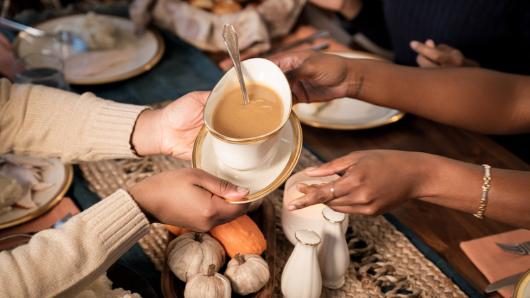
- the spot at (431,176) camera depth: 74.5 centimetres
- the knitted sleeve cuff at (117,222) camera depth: 71.2 centimetres
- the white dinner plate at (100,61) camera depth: 119.8 centimetres
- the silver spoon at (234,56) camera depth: 75.4 centimetres
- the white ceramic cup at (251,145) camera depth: 69.3 centimetres
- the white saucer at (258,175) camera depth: 75.9 centimetres
